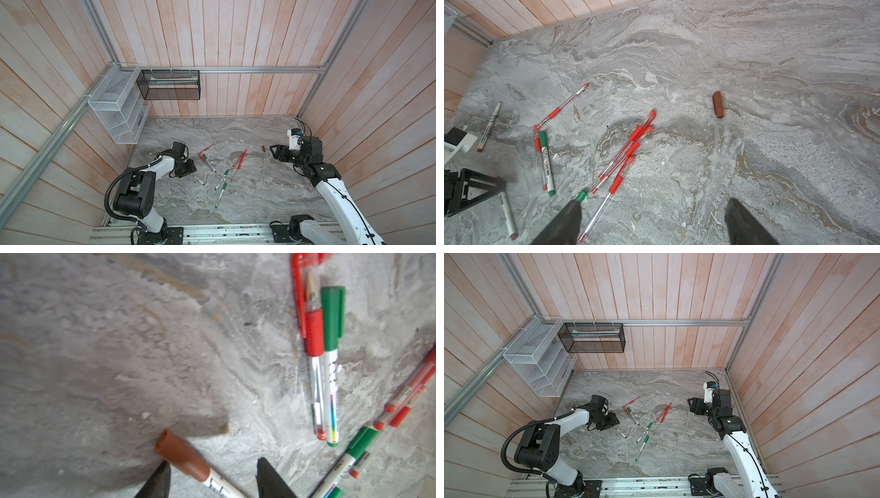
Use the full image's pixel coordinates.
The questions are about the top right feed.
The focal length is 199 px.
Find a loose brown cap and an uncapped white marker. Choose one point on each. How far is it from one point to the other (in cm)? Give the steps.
Loose brown cap: pixel (718, 105), depth: about 32.4 cm
Uncapped white marker: pixel (489, 127), depth: about 52.9 cm
Offset in the image plane: about 54.5 cm
Depth offset = 52.9 - 32.4 = 20.5 cm
Distance = sqrt(offset in the image plane^2 + depth offset^2) = sqrt(54.5^2 + 20.5^2) = 58.2 cm
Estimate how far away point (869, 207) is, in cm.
22.4
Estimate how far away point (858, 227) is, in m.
0.221
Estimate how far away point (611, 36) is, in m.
0.506
